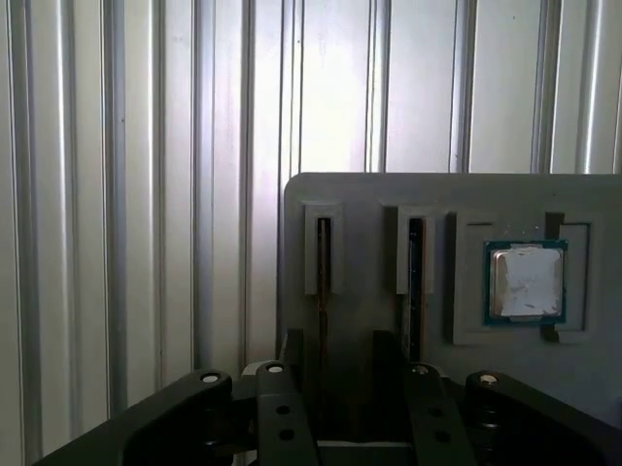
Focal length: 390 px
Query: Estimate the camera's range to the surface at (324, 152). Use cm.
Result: 17.4 cm
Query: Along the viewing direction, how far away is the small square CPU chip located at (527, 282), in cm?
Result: 16.2 cm
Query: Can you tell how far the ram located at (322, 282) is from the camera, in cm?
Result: 15.4 cm
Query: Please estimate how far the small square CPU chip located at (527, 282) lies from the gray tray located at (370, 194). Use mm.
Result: 76 mm
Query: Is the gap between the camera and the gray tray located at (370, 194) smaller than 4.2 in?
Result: no
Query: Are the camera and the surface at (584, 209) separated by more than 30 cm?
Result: no
